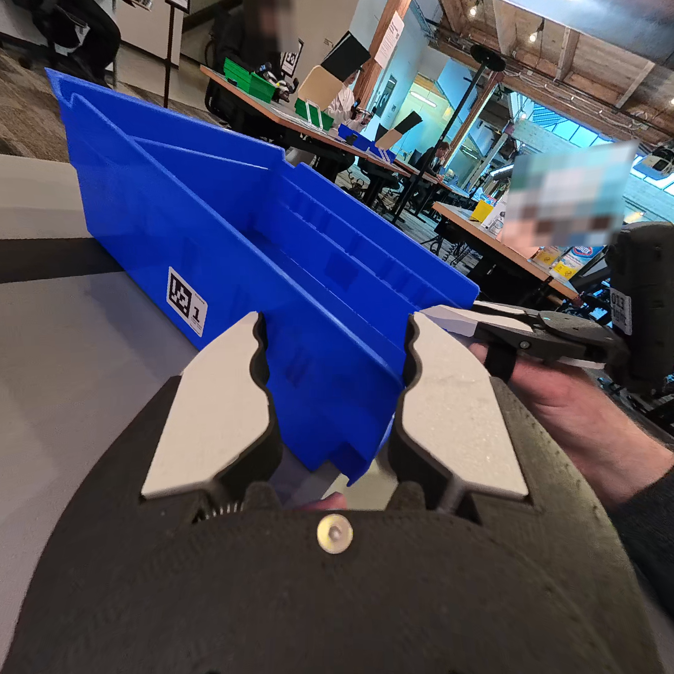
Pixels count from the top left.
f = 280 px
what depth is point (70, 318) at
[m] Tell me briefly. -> Around 0.177 m.
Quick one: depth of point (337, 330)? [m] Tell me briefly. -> Somewhere near 0.119 m.
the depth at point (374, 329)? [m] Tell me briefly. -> 0.323 m, roughly.
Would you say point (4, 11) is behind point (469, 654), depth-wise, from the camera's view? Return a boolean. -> True
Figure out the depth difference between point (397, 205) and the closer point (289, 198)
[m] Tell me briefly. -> It's 4.004 m deeper.
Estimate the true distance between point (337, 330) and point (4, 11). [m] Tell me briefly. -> I'd say 4.676 m.
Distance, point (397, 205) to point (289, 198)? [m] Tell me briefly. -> They're about 4.524 m apart.
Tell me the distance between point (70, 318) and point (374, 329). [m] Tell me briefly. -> Looks like 0.256 m.
